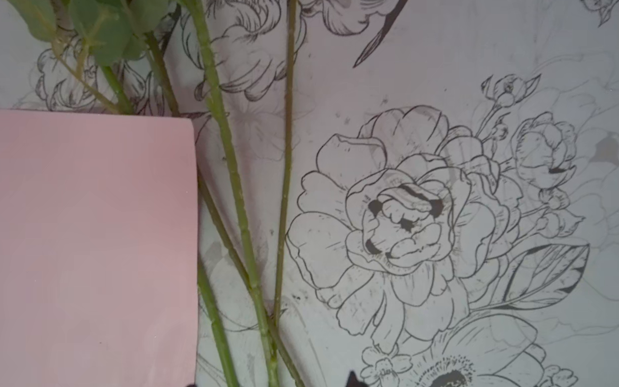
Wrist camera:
Say the depth of the spot at pixel (504, 113).
Along the camera's viewing axis, the spot at pixel (504, 113) is 6.8in out.
how far away is the spot at pixel (121, 93) from the camera in this shot
From the lens, the spot at pixel (121, 93) is about 6.8in away.
Tell me how far into the scene the spot at pixel (10, 280) sits, measured from the camera.
Looking through the camera, the spot at pixel (10, 280) is about 7.0in away.
